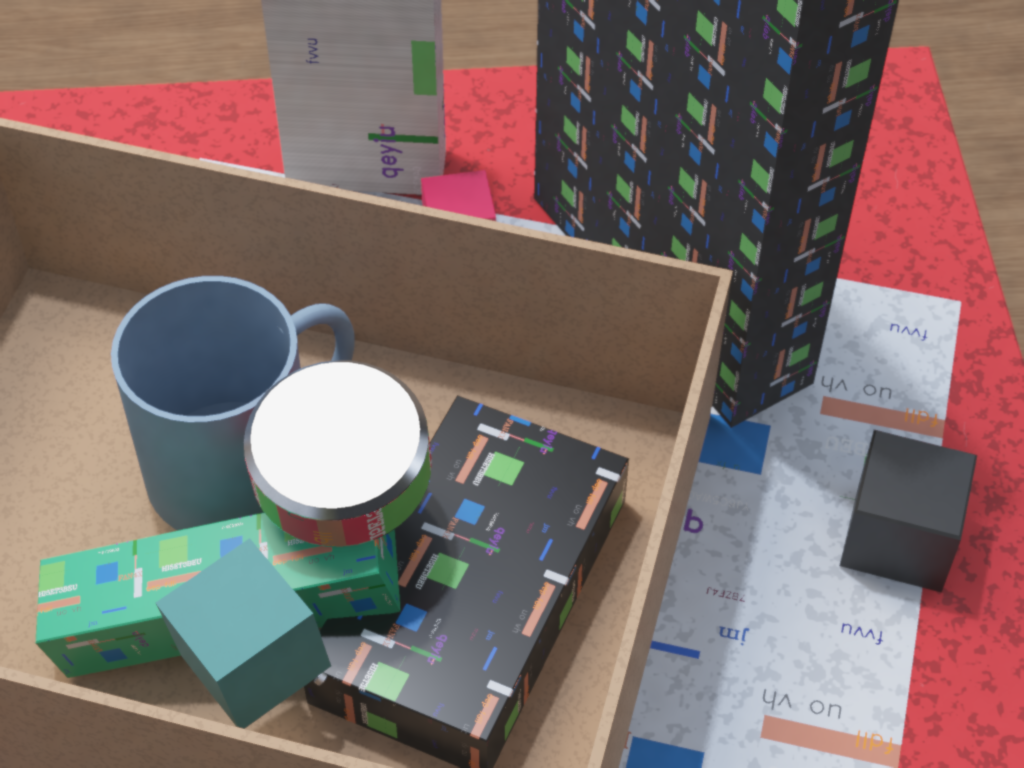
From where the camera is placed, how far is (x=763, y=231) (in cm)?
88.0

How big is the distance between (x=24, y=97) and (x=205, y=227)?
0.232 m

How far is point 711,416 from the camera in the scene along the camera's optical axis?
3.322 feet

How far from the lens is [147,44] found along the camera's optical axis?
2165 millimetres

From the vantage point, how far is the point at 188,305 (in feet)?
3.079

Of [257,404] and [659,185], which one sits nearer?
[257,404]

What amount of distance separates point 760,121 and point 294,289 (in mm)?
298

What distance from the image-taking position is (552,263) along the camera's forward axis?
37.07 inches

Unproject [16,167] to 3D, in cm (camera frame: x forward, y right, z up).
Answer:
(99.8, -26.4, 11.5)

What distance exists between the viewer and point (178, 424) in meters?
0.879

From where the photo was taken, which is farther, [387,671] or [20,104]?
[20,104]

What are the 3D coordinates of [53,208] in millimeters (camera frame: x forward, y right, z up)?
(1018, -249, 95)

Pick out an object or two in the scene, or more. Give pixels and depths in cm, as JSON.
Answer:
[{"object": "can", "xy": [338, 453], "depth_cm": 85.4}]

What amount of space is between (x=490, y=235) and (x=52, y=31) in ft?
4.548

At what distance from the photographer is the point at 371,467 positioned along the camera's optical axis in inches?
33.46

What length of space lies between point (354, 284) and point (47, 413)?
18.0 centimetres

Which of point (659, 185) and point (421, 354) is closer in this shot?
point (659, 185)

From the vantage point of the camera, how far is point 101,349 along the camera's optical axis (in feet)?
3.393
